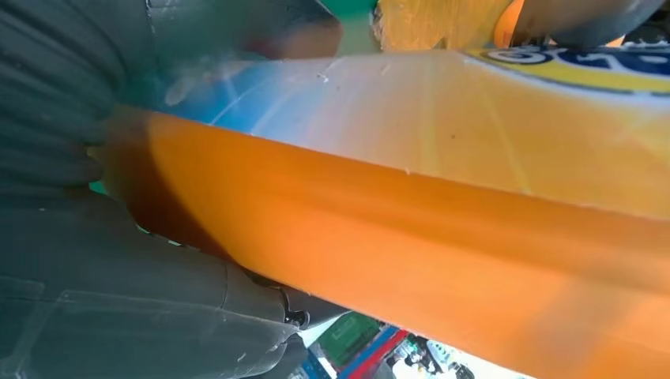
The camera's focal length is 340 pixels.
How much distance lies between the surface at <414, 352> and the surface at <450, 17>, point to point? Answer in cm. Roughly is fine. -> 380 cm
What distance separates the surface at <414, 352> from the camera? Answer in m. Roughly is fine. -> 3.64 m from the camera.
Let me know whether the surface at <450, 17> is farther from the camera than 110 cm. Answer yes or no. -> No.
